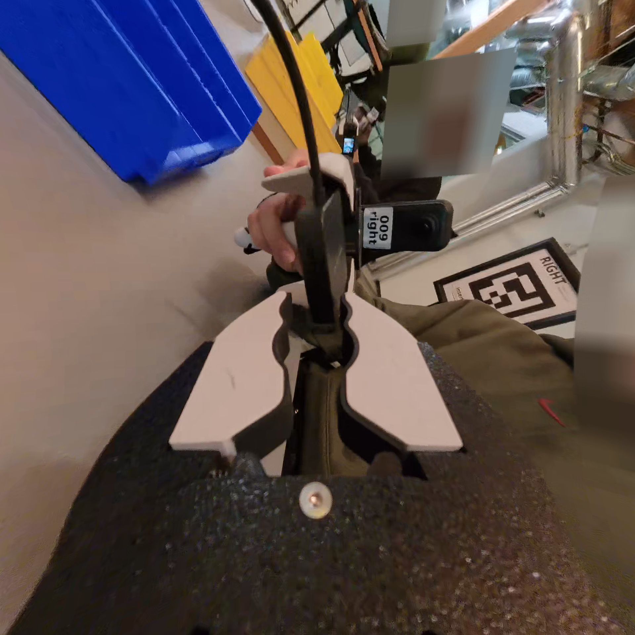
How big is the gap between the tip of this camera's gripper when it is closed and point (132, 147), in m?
0.24

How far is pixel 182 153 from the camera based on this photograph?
0.916 ft

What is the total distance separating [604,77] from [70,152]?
4036 mm

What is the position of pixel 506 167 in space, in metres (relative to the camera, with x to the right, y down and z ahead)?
(2.444, -1.940, 3.438)

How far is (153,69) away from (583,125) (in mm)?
4500

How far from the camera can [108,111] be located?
8.85 inches

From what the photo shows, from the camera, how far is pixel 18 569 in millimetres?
138

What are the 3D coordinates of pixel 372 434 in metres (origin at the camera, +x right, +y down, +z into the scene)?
(0.014, 0.029, 0.067)

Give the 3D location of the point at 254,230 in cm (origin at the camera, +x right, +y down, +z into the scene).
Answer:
(-5.7, -7.9, 24.2)

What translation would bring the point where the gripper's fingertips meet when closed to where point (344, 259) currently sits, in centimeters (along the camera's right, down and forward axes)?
(1.7, -2.6, 2.4)

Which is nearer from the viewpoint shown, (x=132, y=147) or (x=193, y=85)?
(x=132, y=147)

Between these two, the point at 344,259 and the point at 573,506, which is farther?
the point at 573,506

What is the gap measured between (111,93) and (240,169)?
10.68 inches

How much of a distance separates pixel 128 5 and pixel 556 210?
4.45 metres

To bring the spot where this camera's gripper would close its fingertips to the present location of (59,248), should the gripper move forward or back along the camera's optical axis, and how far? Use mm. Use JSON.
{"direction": "forward", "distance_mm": 60}

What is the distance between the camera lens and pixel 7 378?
0.16 meters

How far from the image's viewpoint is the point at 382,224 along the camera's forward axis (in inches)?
10.35

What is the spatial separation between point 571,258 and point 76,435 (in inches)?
160.94

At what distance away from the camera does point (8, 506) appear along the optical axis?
0.467 ft

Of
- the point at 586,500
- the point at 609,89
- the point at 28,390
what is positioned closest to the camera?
the point at 28,390

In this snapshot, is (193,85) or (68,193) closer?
(68,193)

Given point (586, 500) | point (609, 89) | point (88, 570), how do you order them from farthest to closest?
point (609, 89)
point (586, 500)
point (88, 570)

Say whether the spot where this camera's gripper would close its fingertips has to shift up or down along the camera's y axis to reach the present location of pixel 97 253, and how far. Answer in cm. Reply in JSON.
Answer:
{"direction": "up", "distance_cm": 4.4}

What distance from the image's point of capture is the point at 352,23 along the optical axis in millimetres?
2065

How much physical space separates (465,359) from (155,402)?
16.04 inches

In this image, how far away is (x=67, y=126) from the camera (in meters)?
0.24

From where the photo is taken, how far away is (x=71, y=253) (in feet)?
0.69
